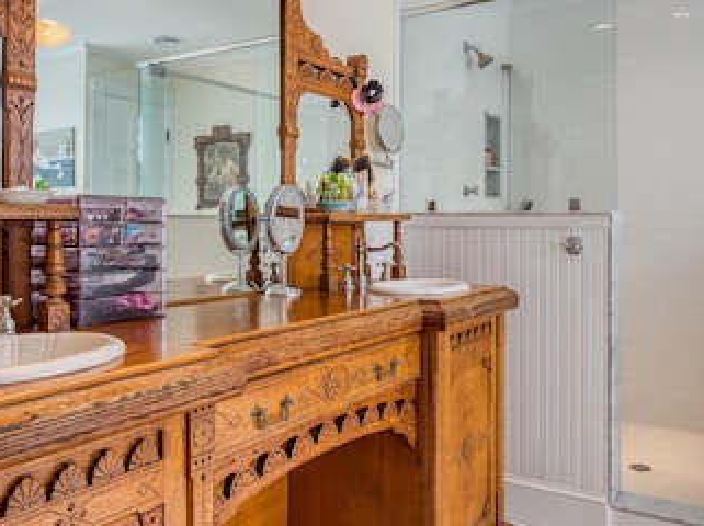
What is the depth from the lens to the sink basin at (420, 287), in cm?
224.7
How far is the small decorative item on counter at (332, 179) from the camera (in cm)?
242.2
